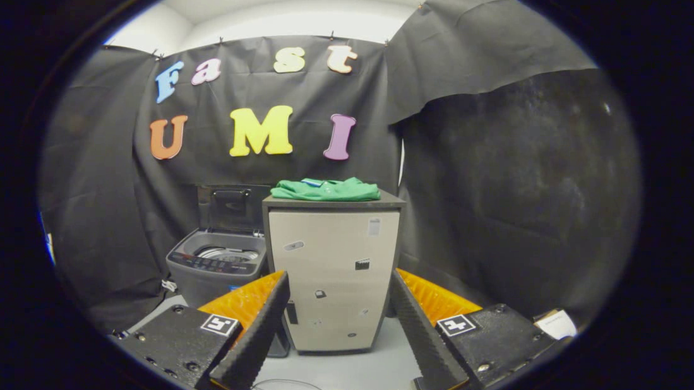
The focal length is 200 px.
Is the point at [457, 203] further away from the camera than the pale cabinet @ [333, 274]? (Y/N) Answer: Y.
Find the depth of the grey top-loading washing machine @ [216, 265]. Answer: I'd estimate 50.6 cm.
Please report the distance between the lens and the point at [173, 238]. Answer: The depth is 96.5 cm.
